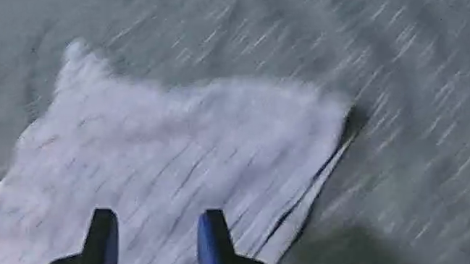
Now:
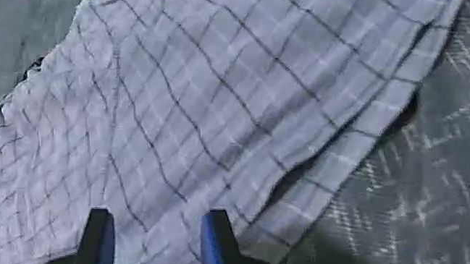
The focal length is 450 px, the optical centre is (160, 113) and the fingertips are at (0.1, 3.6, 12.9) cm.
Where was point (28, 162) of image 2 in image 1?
out of view
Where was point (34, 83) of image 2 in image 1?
out of view
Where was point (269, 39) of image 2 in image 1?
[172, 205]
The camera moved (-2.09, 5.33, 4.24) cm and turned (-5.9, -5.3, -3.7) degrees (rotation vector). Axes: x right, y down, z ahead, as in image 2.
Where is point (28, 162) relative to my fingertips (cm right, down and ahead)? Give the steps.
In image 1: out of view, so can't triangulate
Estimated depth ~ 28.0 cm
Right of the camera ~ -8.5 cm
Down from the camera ~ 3.1 cm
Offset = (right, down, depth) - fingertips = (-8.5, 3.1, 28.0) - (0.1, 3.6, 12.9) = (-8.6, -0.5, 15.1) cm
Between the fingers? no
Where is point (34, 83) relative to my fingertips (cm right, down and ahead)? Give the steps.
In image 1: out of view, so can't triangulate
Estimated depth ~ 30.6 cm
Right of the camera ~ -8.8 cm
Down from the camera ~ -2.1 cm
Offset = (right, down, depth) - fingertips = (-8.8, -2.1, 30.6) - (0.1, 3.6, 12.9) = (-8.9, -5.7, 17.7) cm
Between the fingers? no
